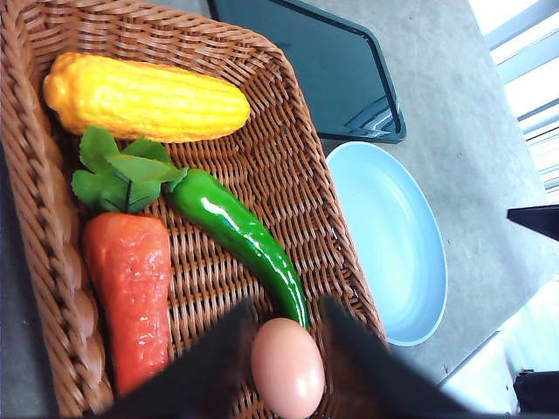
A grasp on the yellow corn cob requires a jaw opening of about 41 millimetres.
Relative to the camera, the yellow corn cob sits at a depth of 218 millimetres.
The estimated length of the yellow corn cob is 130 millimetres.
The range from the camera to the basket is 294 millimetres.
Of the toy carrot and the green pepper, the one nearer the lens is the toy carrot.
